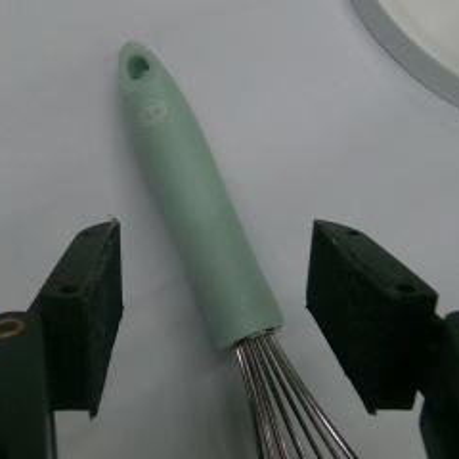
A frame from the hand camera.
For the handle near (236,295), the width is 0.021 m.
